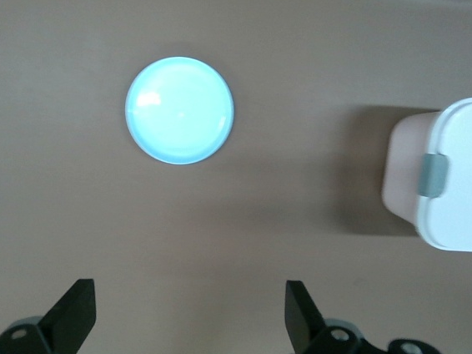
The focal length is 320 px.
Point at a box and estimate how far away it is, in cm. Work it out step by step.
Location: (439, 178)
Opposite edges: (428, 113), (428, 242)
Apparent size = 242 - 113 = 129 px
Actual size ≈ 20.7 cm
Distance = focal length × actual size / apparent size = 320 × 20.7 / 129 = 51.3 cm
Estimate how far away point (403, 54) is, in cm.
60.2
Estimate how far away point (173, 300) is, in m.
0.65
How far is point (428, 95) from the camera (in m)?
0.62
